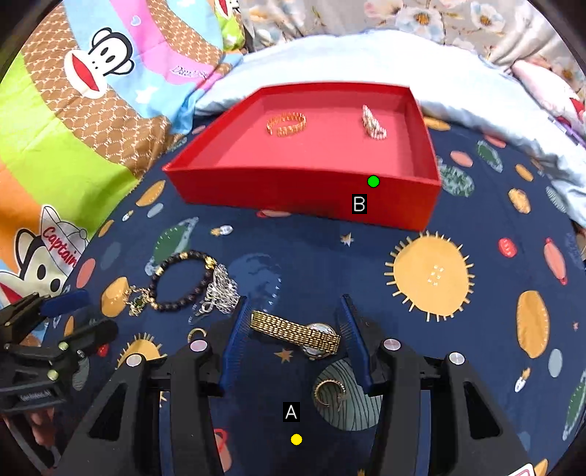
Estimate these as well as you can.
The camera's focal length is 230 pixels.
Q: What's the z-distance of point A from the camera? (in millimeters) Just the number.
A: 97
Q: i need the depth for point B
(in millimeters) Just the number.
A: 135
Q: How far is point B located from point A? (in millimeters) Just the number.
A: 167
